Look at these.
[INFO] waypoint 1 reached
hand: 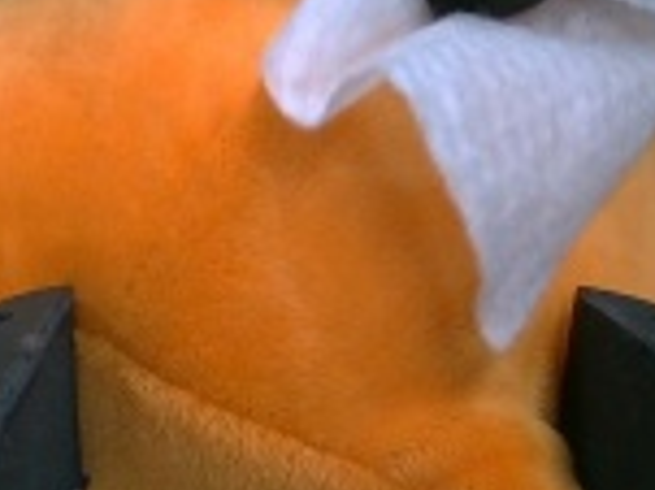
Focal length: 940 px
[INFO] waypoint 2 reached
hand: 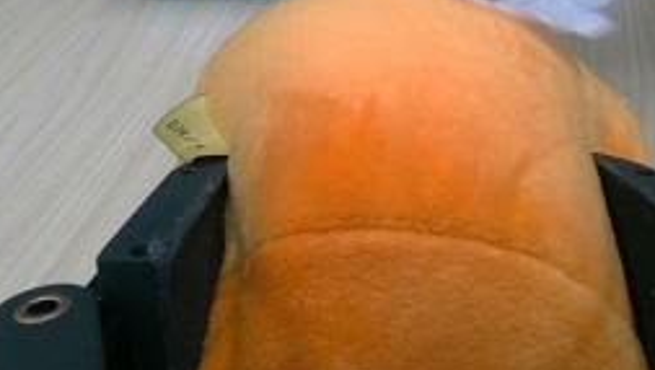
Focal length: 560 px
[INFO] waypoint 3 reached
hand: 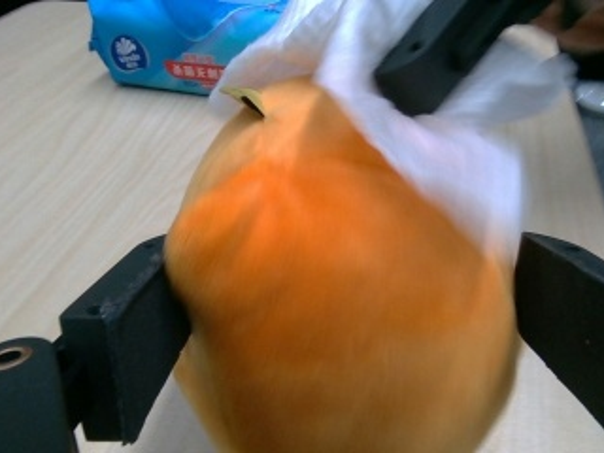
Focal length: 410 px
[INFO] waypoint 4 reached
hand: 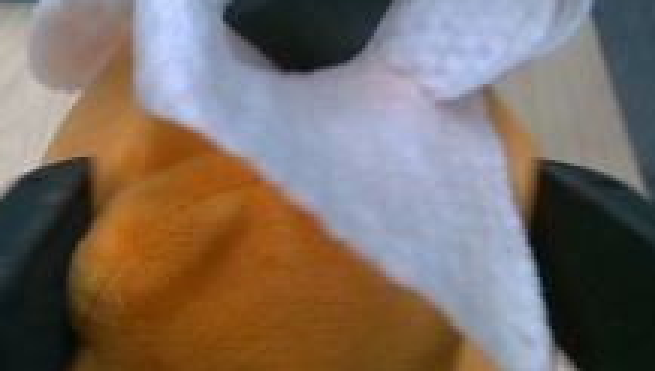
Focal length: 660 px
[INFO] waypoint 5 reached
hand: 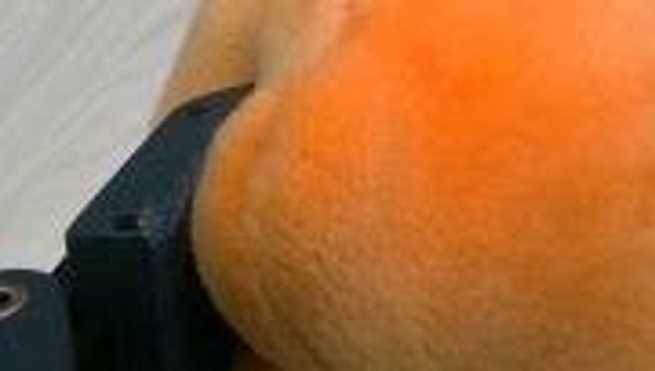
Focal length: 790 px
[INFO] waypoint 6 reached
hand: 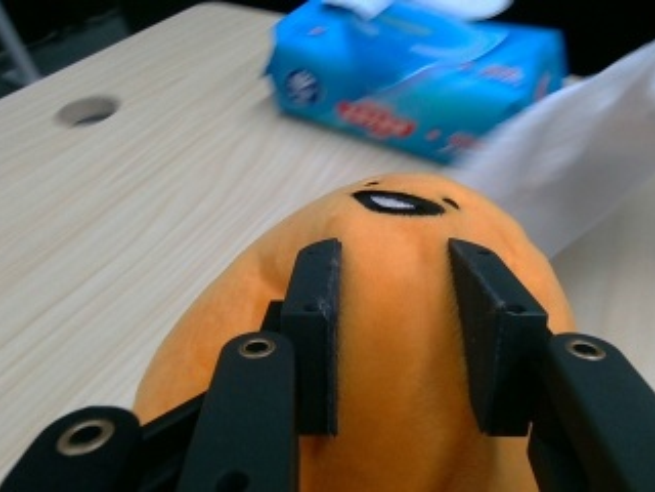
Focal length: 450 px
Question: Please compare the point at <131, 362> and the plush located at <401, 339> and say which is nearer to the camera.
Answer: The plush located at <401, 339> sits closer.

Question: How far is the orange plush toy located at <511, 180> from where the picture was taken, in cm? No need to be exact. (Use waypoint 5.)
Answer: About 7 centimetres.

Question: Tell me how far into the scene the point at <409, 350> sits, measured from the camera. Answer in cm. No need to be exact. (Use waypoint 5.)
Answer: 7 centimetres from the camera.

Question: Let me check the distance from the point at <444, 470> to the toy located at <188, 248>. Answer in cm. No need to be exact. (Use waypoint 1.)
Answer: That's roughly 3 centimetres.

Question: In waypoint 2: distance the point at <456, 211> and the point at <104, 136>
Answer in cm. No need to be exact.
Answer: Somewhere around 24 centimetres.

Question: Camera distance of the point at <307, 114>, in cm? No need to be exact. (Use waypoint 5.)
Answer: I'd estimate 7 centimetres.

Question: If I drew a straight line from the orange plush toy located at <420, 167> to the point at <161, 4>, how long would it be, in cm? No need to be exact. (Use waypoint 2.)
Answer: Roughly 32 centimetres.

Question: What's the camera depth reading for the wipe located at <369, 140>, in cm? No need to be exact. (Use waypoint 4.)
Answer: I'd say 10 centimetres.

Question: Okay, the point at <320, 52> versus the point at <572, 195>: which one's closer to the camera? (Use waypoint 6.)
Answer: Closer: the point at <572, 195>

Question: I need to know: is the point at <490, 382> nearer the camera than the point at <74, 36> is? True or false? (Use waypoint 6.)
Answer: true

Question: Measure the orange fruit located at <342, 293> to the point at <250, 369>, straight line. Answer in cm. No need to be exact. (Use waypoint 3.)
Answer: Close to 2 centimetres.

